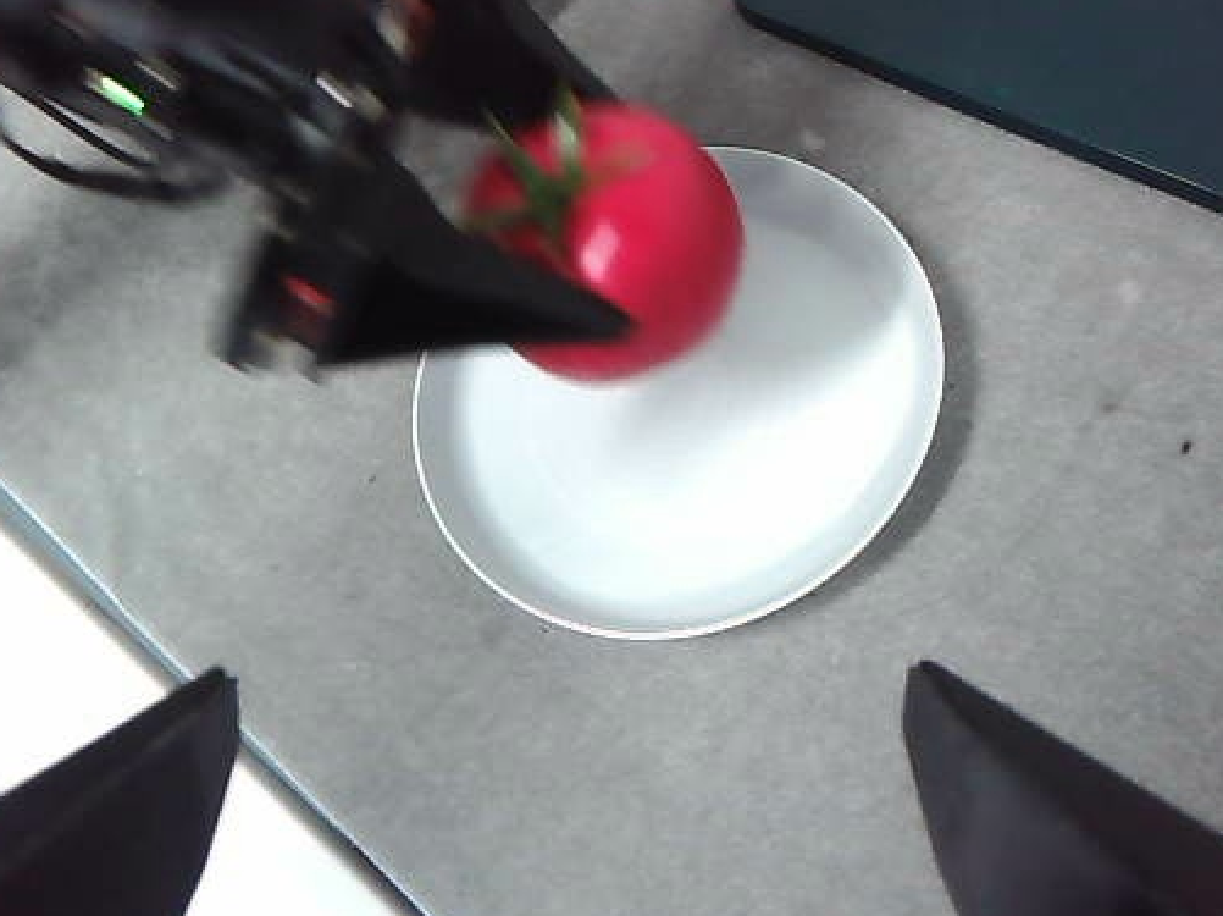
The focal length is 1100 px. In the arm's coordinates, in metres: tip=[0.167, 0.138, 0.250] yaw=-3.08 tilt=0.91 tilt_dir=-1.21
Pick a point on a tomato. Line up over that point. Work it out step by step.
Tomato: at (609, 196)
Spot straight below the gripper: (847, 895)
Error right in the picture ~ -0.027 m
Error up in the picture ~ 0.157 m
Picture right, in the arm's axes = (cos(yaw), sin(yaw)) = (cos(-3.08), sin(-3.08)) = (-0.998, -0.062)
Picture up, in the arm's axes = (-sin(yaw), cos(yaw)) = (0.062, -0.998)
Move = error right * picture right + error up * picture up = -0.027 * (-0.998, -0.062) + 0.157 * (0.062, -0.998) = (0.037, -0.155) m
Target = tip + move = (0.167, 0.138) + (0.037, -0.155) = (0.204, -0.017) m
Distance to move = sqrt(0.037**2 + (-0.155)**2) = 0.159 m
Lined up to begin with (within 0.02 m)? 0.159 >= 0.02, so no
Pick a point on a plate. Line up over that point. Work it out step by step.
Plate: at (674, 501)
Spot straight below the gripper: (847, 895)
Error right in the picture ~ -0.043 m
Error up in the picture ~ 0.123 m
Picture right, in the arm's axes = (cos(yaw), sin(yaw)) = (cos(-3.08), sin(-3.08)) = (-0.998, -0.062)
Picture up, in the arm's axes = (-sin(yaw), cos(yaw)) = (0.062, -0.998)
Move = error right * picture right + error up * picture up = -0.043 * (-0.998, -0.062) + 0.123 * (0.062, -0.998) = (0.051, -0.120) m
Target = tip + move = (0.167, 0.138) + (0.051, -0.120) = (0.218, 0.018) m
Distance to move = sqrt(0.051**2 + (-0.120)**2) = 0.130 m
Lined up to begin with (within 0.02 m)? 0.130 >= 0.02, so no
